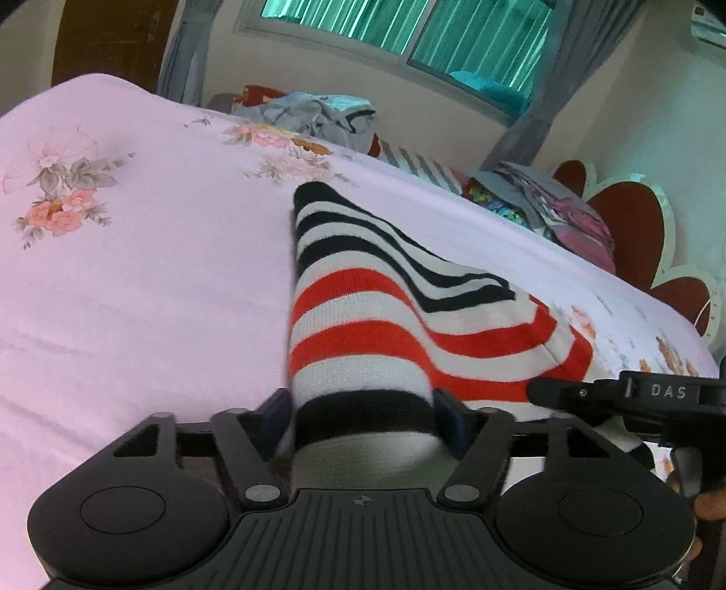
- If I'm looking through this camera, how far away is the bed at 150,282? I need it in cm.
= 17.5
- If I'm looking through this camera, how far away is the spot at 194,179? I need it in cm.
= 25.8
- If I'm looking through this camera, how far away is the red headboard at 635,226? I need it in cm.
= 122.2
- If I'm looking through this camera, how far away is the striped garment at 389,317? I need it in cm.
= 15.8
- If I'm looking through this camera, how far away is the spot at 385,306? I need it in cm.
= 16.3
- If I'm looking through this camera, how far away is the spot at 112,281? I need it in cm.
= 16.1
